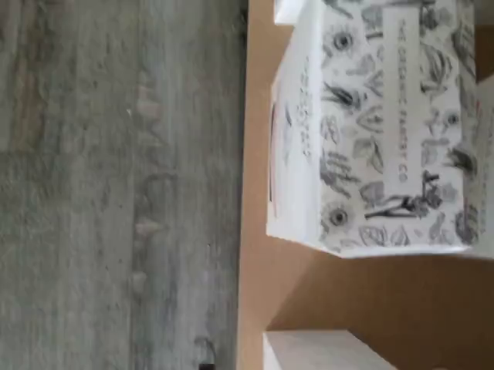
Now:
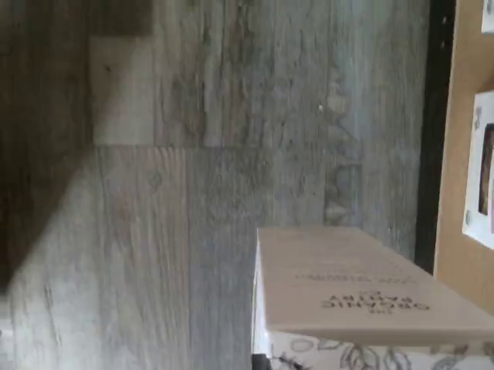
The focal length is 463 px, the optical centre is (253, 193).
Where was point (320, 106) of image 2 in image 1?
[128, 110]
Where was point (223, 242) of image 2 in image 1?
[6, 266]
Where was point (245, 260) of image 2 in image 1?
[34, 289]
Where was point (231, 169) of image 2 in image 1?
[20, 178]
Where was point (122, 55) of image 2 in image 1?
out of view
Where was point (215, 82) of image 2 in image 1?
[8, 80]
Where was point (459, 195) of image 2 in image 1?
[261, 189]
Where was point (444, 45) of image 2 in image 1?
hidden
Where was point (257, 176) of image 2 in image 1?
[53, 185]
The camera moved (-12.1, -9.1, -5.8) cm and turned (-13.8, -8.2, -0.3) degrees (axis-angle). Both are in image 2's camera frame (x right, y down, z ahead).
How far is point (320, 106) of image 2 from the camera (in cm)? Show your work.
Same point in image 1: (128, 110)
Lens distortion: small
With the camera's turn undone = (128, 110) rotated by (13.8, 8.2, 0.3) degrees = (191, -9)
Parallax in x = 191 - 320 = -129 px
Pixels from centre = 191 - 253 = -62 px
Depth = (focal length * move right - pixels from centre * move ahead) / parallax = (463 * (-12.1) - (-62) * (-5.8)) / (-129) = (-5602.3 - 359.6) / (-129) = -5961.9 / (-129) = 46.2 cm
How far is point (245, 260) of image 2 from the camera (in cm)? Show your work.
Same point in image 1: (34, 289)
Lens distortion: small
With the camera's turn undone = (34, 289) rotated by (13.8, 8.2, 0.3) degrees = (114, 173)
Parallax in x = 114 - 245 = -131 px
Pixels from centre = 114 - 253 = -139 px
Depth = (focal length * move right - pixels from centre * move ahead) / parallax = (463 * (-12.1) - (-139) * (-5.8)) / (-131) = (-5602.3 - 806.2) / (-131) = -6408.5 / (-131) = 48.9 cm
